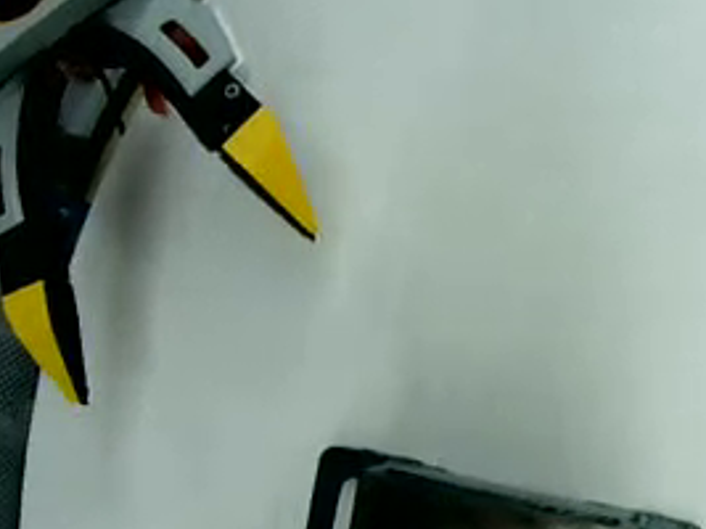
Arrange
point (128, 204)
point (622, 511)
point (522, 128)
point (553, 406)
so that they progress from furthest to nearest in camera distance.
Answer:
point (128, 204), point (522, 128), point (553, 406), point (622, 511)

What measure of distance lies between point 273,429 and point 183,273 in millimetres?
85

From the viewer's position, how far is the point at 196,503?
211mm

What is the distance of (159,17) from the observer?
7.49 inches

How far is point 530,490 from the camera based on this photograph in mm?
168

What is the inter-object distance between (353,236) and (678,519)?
0.524 ft

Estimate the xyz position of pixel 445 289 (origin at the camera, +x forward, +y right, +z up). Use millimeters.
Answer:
(204, 34, -9)

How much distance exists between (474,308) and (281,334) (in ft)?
0.25

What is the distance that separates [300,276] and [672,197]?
0.15 meters

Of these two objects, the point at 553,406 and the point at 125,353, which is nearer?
the point at 553,406

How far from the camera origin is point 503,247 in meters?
0.20

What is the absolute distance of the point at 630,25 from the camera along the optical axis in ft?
0.73

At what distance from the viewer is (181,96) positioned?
0.19 m

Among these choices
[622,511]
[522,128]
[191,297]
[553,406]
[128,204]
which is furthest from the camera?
[128,204]

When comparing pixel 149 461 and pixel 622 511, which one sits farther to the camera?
pixel 149 461

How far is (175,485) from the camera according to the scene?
0.712ft

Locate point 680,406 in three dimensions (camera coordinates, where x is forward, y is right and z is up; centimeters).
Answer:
(16.0, 10.9, -4.6)

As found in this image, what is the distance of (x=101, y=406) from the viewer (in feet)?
0.80

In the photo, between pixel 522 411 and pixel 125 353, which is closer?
pixel 522 411

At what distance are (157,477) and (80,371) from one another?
6.0 centimetres

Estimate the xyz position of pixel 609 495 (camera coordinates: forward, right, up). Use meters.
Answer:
(0.159, 0.082, -0.076)

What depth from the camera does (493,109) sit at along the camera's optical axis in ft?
0.74

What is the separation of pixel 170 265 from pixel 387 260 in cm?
10.7
